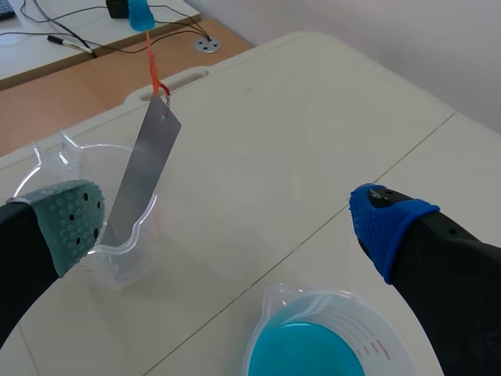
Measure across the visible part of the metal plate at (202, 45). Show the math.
True size ≈ 7.0 cm
Edge pixels: (194, 45), (220, 45)
Size in pixels = 220 - 194 = 26 px
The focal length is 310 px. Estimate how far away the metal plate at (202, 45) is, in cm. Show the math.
Distance = focal length · true size / size in pixels = 310 · 7.0 / 26 = 83.5 cm
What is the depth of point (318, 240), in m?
0.28
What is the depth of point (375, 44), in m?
0.59
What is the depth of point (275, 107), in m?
0.39
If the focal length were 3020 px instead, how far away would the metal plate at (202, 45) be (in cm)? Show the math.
Distance = focal length · true size / size in pixels = 3020 · 7.0 / 26 = 813.1 cm
